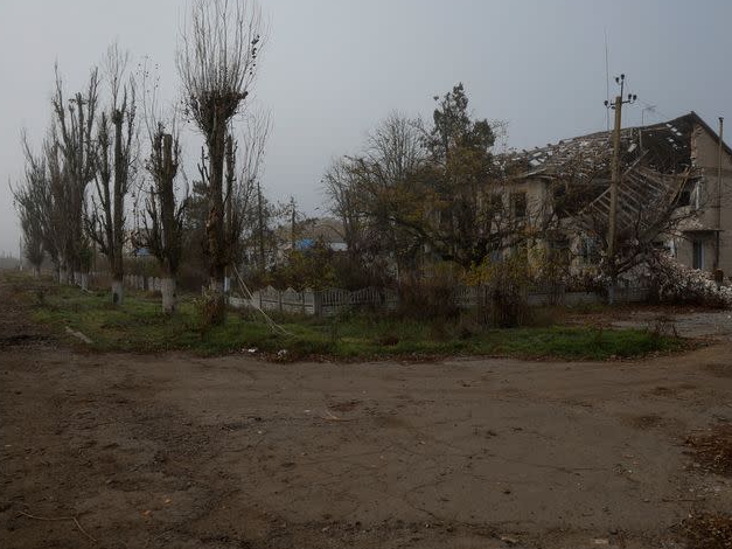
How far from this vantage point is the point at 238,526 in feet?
15.0

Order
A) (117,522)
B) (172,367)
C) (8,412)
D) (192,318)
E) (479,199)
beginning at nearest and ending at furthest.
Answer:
1. (117,522)
2. (8,412)
3. (172,367)
4. (192,318)
5. (479,199)

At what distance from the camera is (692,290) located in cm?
2095

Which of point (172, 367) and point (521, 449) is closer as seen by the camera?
point (521, 449)

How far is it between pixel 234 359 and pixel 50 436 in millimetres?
5100

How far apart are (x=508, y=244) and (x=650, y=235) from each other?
5.57 meters

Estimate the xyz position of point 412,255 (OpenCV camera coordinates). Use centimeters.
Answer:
(178, -73, 2232)

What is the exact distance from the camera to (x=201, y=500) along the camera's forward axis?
16.7ft

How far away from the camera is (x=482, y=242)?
20944mm

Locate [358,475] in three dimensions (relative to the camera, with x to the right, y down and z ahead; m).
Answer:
(-0.06, 1.87, 5.57)

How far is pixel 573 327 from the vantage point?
14.0 metres

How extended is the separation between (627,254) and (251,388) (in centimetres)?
1728

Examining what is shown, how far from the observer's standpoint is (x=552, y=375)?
984 centimetres

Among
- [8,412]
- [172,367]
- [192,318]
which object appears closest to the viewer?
[8,412]

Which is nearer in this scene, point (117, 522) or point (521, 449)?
point (117, 522)

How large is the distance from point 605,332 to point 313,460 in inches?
344

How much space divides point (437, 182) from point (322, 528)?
17.7 metres

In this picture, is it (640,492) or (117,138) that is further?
(117,138)

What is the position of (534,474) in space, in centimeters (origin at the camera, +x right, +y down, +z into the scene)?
(156, 185, 546)

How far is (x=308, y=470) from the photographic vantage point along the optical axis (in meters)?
5.75

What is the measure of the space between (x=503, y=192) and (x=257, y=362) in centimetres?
1287

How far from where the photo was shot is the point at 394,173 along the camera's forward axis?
3200 cm

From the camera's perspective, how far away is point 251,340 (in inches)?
512
